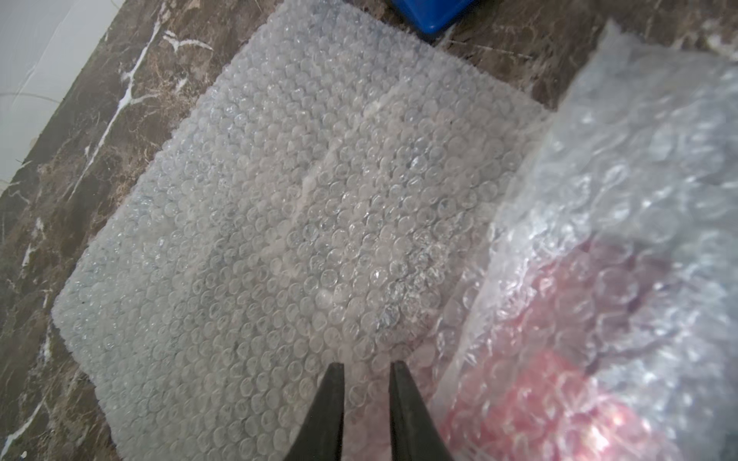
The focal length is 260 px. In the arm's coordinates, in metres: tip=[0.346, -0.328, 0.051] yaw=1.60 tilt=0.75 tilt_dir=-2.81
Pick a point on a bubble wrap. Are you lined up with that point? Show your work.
Bubble wrap: at (285, 244)
Going straight down, the gripper lands at: (388, 354)
Gap right in the picture ≈ -0.063 m
Gap up in the picture ≈ 0.058 m
Picture right, in the arm's axes = (cos(yaw), sin(yaw)) = (cos(1.60), sin(1.60)) = (-0.029, 1.000)
Picture up, in the arm's axes = (-sin(yaw), cos(yaw)) = (-1.000, -0.029)
Move = gap right × picture right + gap up × picture up = -0.063 × (-0.029, 1.000) + 0.058 × (-1.000, -0.029) = (-0.056, -0.065) m
Goal = tip + move = (0.346, -0.328) + (-0.056, -0.065) = (0.290, -0.393) m
Distance to move = √((-0.056)² + (-0.065)²) = 0.086 m
Lined up (within 0.02 m)? 0.086 ≥ 0.02, so no
